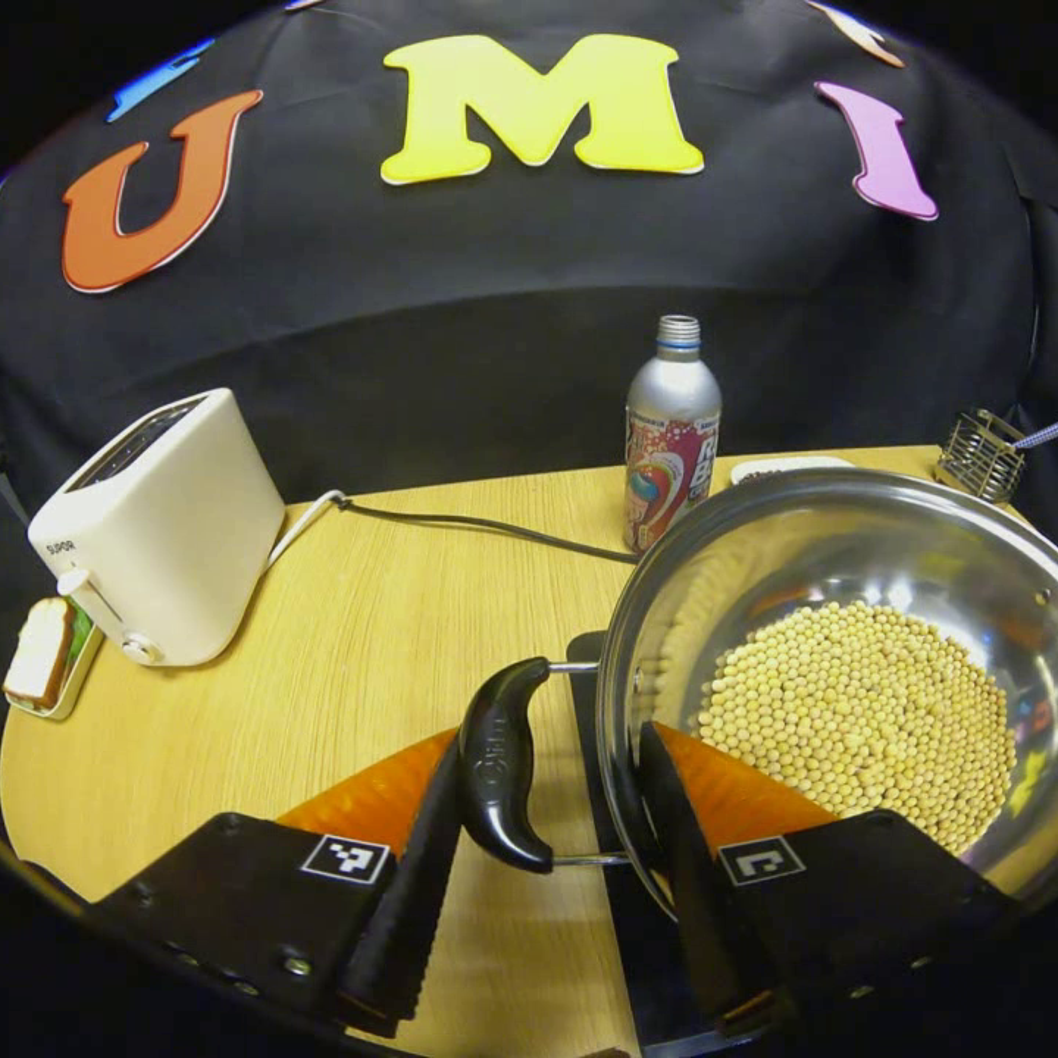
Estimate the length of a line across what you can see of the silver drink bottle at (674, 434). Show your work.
Real size ≈ 6.1 cm
Edge pixels: (627, 433), (718, 436)
Size in pixels = √((718 − 627)² + (436 − 433)²) = 91 px
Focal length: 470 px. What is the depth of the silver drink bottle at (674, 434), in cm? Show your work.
Depth = focal length × real size / size in pixels = 470 × 6.1 / 91 = 31.5 cm
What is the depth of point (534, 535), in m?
0.38
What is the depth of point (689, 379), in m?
0.28
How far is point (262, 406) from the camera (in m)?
0.46
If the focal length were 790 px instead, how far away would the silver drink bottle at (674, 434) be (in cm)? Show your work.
Depth = focal length × real size / size in pixels = 790 × 6.1 / 91 = 53.0 cm
